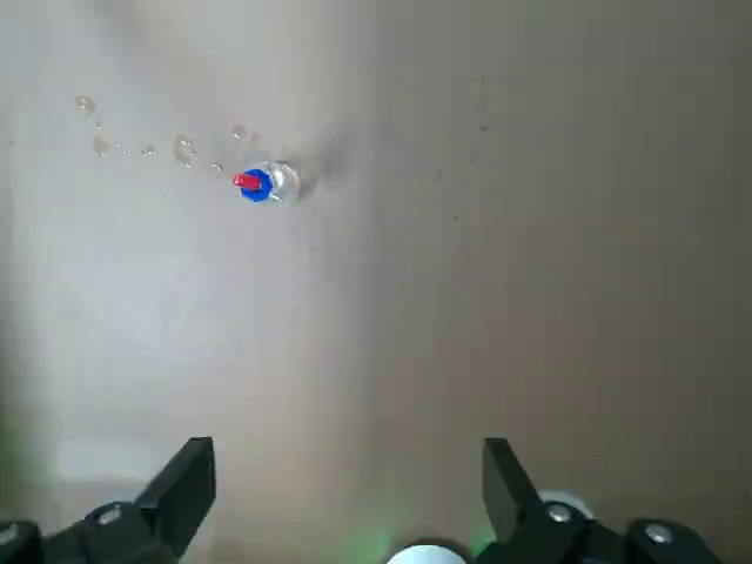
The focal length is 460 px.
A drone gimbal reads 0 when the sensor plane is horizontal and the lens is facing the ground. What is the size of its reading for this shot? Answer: 13°
